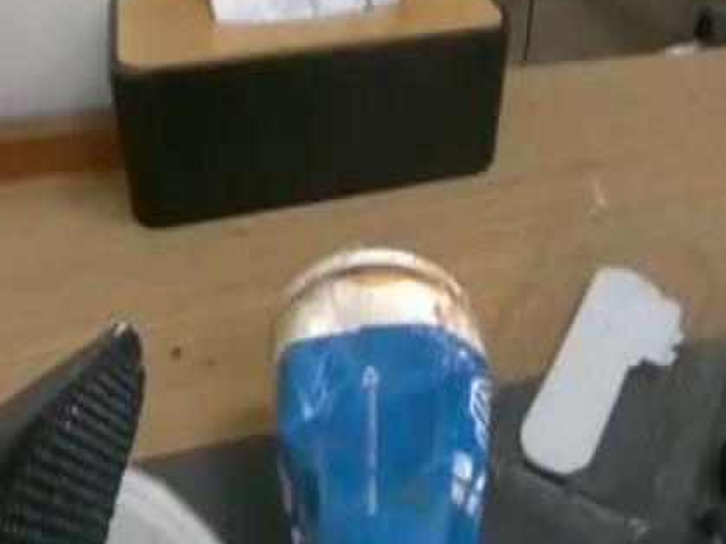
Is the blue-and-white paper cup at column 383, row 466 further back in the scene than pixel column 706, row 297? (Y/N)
N
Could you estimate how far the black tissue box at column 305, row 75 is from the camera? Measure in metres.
0.458 m
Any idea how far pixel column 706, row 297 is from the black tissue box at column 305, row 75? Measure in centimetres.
23.3 cm
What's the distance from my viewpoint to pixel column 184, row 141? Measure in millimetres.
461 mm
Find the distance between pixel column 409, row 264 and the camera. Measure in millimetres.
332 mm
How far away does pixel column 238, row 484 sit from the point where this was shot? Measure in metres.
0.372 m
